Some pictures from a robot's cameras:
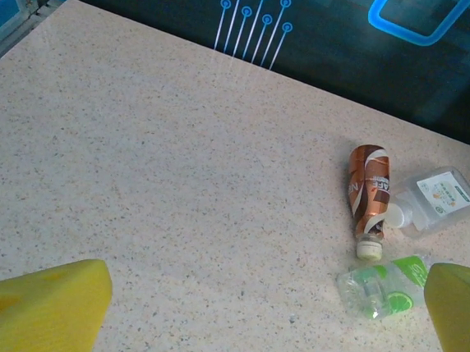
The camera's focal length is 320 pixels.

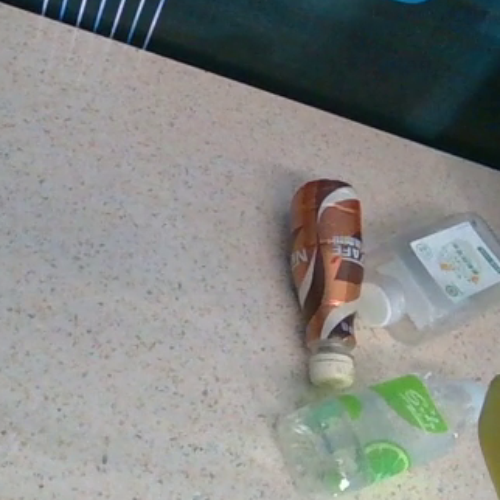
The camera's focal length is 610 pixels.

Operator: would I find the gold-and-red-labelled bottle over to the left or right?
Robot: Right
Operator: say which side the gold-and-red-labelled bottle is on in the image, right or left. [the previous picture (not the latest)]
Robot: Right
